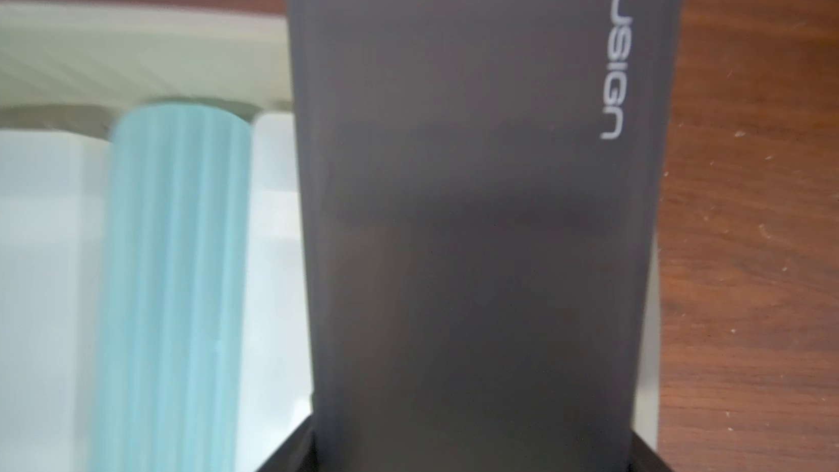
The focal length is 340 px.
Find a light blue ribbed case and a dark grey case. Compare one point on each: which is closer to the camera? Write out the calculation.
Light blue ribbed case: pixel (180, 151), depth ≈ 16.5 cm
Dark grey case: pixel (482, 55), depth ≈ 6.0 cm
Compare the depths: 6.0 < 16.5
Answer: dark grey case
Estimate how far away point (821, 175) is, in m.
0.185
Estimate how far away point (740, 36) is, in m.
0.189
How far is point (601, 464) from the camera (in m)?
0.065
